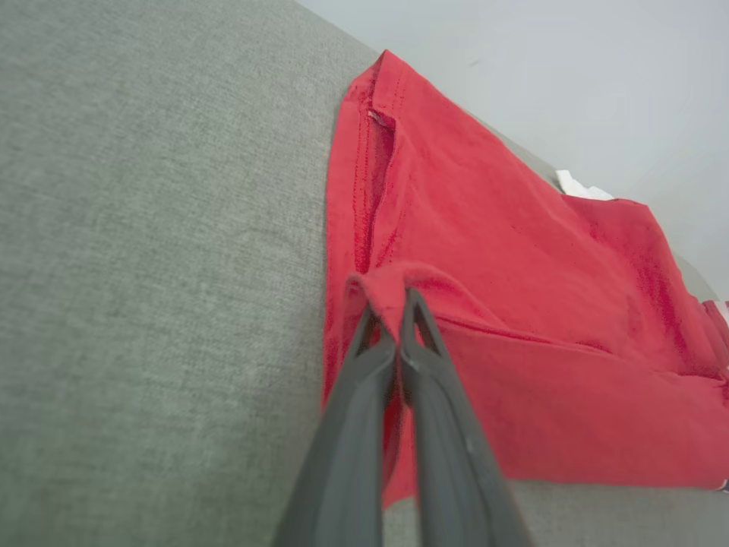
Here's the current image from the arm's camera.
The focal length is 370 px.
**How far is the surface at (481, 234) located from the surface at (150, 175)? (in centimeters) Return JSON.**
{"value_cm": 15.1}

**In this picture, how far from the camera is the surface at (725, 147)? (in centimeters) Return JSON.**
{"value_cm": 56.3}

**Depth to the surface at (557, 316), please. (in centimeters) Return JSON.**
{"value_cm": 18.2}

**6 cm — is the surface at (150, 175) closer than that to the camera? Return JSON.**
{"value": false}

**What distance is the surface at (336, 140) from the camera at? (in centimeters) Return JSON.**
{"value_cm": 17.1}

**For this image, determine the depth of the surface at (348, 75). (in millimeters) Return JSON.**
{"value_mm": 225}

